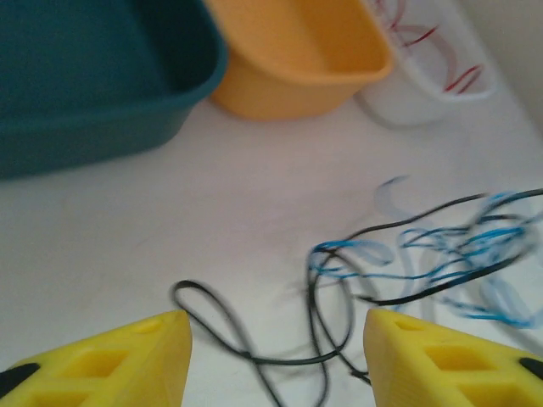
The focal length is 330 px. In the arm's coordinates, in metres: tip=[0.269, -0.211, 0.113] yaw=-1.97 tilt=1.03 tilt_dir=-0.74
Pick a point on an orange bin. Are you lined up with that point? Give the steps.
Orange bin: at (304, 54)
Where the gripper would land if it went straight down: (183, 352)
Offset right in the picture ~ 0.085 m
Offset up in the picture ~ 0.269 m
Picture right, in the arm's axes = (cos(yaw), sin(yaw)) = (cos(-1.97), sin(-1.97)) = (-0.389, -0.921)
Picture up, in the arm's axes = (-sin(yaw), cos(yaw)) = (0.921, -0.389)
Move = offset right * picture right + offset up * picture up = 0.085 * (-0.389, -0.921) + 0.269 * (0.921, -0.389) = (0.215, -0.183) m
New position = tip + move = (0.269, -0.211) + (0.215, -0.183) = (0.484, -0.394) m
Length of the move = sqrt(0.215**2 + (-0.183)**2) = 0.282 m
Lined up (within 0.02 m)? 0.282 >= 0.02, so no
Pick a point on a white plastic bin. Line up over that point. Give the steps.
White plastic bin: at (442, 72)
Where the gripper would land if it went straight down: (183, 352)
Offset right in the picture ~ 0.270 m
Offset up in the picture ~ 0.316 m
Picture right, in the arm's axes = (cos(yaw), sin(yaw)) = (cos(-1.97), sin(-1.97)) = (-0.389, -0.921)
Picture up, in the arm's axes = (-sin(yaw), cos(yaw)) = (0.921, -0.389)
Move = offset right * picture right + offset up * picture up = 0.270 * (-0.389, -0.921) + 0.316 * (0.921, -0.389) = (0.186, -0.372) m
New position = tip + move = (0.269, -0.211) + (0.186, -0.372) = (0.455, -0.583) m
Length of the move = sqrt(0.186**2 + (-0.372)**2) = 0.416 m
Already lined up (within 0.02 m)? 0.416 >= 0.02, so no
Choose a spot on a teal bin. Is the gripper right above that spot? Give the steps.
Teal bin: at (104, 78)
Where the gripper would land if it went straight down: (183, 352)
Offset right in the picture ~ -0.072 m
Offset up in the picture ~ 0.160 m
Picture right, in the arm's axes = (cos(yaw), sin(yaw)) = (cos(-1.97), sin(-1.97)) = (-0.389, -0.921)
Picture up, in the arm's axes = (-sin(yaw), cos(yaw)) = (0.921, -0.389)
Move = offset right * picture right + offset up * picture up = -0.072 * (-0.389, -0.921) + 0.160 * (0.921, -0.389) = (0.175, 0.004) m
New position = tip + move = (0.269, -0.211) + (0.175, 0.004) = (0.444, -0.207) m
Length of the move = sqrt(0.175**2 + 0.004**2) = 0.175 m
Lined up (within 0.02 m)? 0.175 >= 0.02, so no
